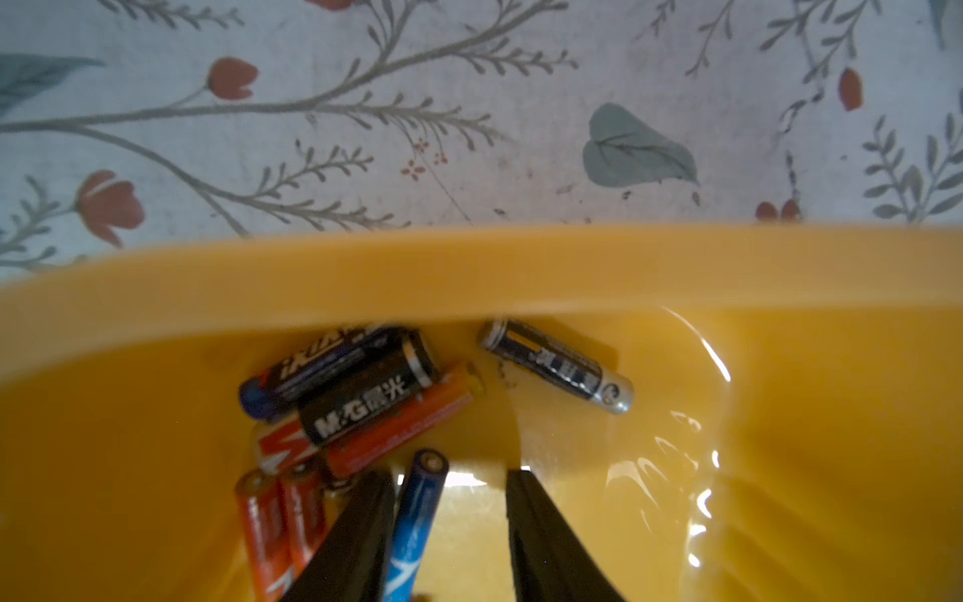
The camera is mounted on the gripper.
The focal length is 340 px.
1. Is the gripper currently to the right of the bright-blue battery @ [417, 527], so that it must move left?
Yes
